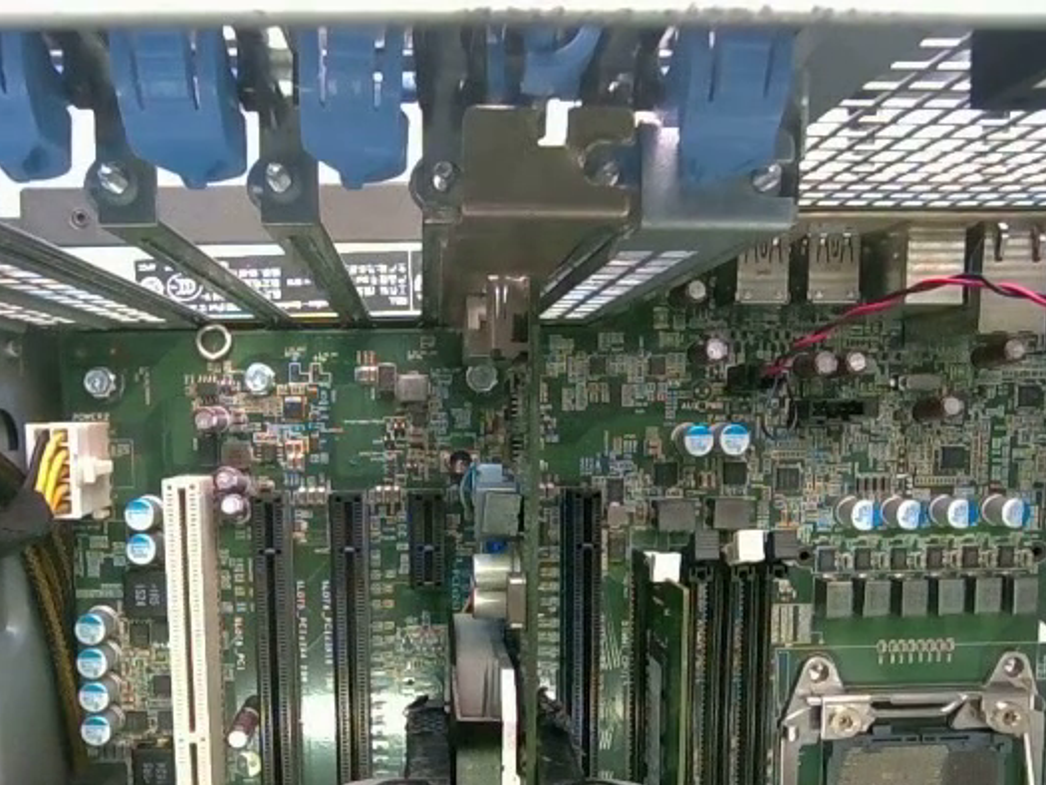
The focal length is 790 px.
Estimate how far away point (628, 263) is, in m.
0.122
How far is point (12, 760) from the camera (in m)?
0.190
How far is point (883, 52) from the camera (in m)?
0.094
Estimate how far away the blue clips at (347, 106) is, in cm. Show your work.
Real size ≈ 1.1 cm
Edges: (300, 109), (402, 104)
Apparent size = √((402 - 300)² + (109 - 104)²) = 102 px
Depth = focal length × real size / apparent size = 790 × 1.1 / 102 = 8.5 cm
